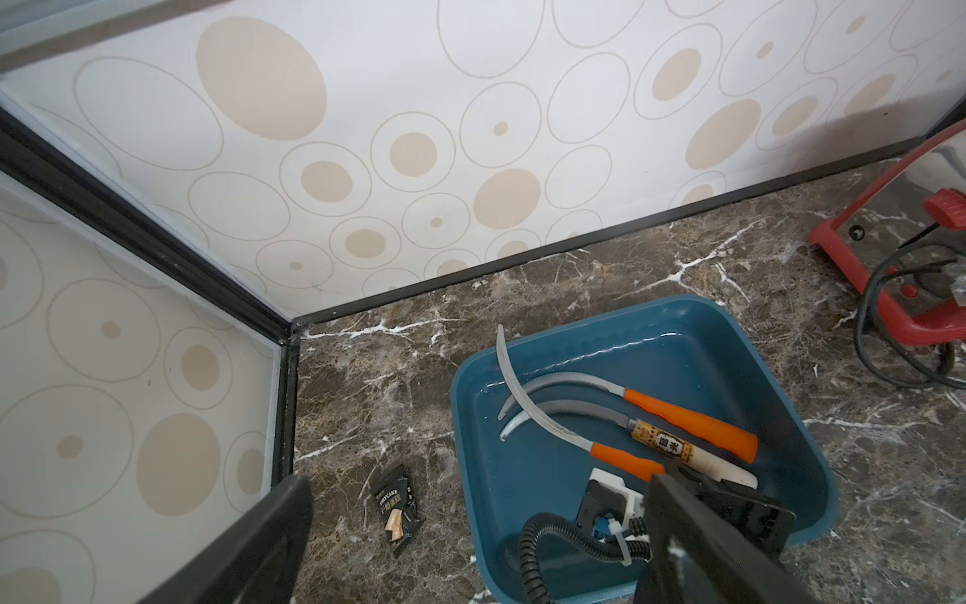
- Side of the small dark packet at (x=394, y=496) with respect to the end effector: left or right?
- The answer is left.
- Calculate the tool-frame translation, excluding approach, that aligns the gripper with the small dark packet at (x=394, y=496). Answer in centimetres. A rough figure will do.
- It's 10cm left and 30cm down.
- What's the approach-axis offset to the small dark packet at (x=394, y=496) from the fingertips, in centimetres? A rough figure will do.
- The small dark packet at (x=394, y=496): 20cm.
